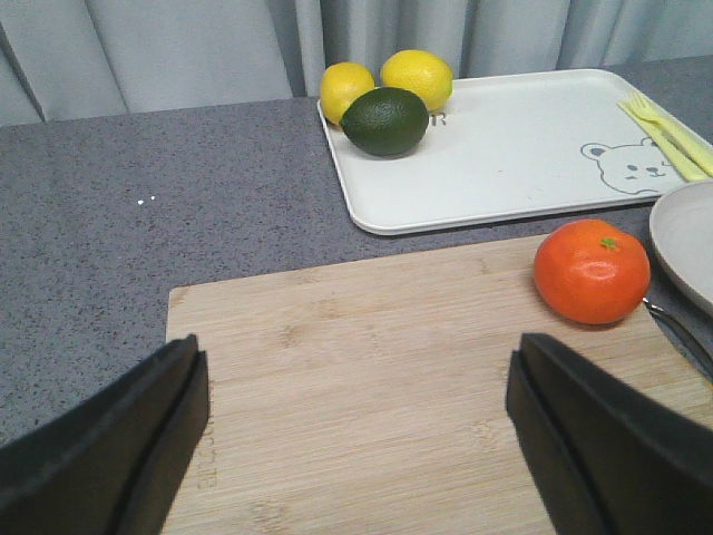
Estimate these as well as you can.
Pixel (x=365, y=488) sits 11.3 inches from the camera.
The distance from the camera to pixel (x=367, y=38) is 25.5 inches.
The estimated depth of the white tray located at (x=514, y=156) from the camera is 21.8 inches.
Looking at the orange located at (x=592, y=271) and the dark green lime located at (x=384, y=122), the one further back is the dark green lime.
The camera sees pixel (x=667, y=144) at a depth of 22.0 inches.
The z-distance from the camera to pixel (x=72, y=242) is 17.9 inches.
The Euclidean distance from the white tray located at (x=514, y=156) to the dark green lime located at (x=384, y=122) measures 5.6 inches.
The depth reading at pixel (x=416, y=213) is 19.0 inches.
